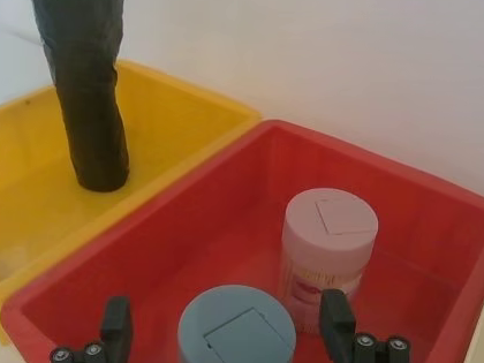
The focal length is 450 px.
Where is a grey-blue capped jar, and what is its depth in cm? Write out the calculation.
Location: (237, 340)
Edge pixels: (178, 342), (295, 342)
Span in pixels = 295 − 178 = 117 px
Physical span ≈ 4.8 cm
Distance = focal length × physical span ÷ span in pixels = 450 × 4.8 ÷ 117 = 18.5 cm
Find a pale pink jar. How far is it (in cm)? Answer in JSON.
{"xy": [330, 240], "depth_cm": 23.3}
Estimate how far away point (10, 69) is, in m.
0.569
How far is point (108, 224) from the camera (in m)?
0.259
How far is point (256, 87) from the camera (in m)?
0.430
